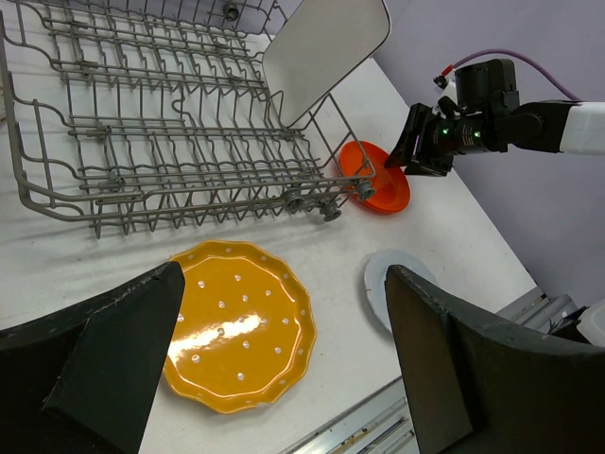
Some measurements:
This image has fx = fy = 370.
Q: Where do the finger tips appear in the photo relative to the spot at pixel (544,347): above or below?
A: In the photo, the finger tips are above the spot at pixel (544,347).
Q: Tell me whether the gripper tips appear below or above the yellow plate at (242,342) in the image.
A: In the image, the gripper tips are above the yellow plate at (242,342).
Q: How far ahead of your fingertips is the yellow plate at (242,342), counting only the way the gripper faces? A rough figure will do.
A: Approximately 3 in.
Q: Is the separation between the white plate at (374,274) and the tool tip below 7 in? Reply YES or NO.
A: NO
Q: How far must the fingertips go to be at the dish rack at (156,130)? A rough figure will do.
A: Estimated at 18 in.
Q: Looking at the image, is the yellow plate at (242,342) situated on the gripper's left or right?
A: I'm going with left.
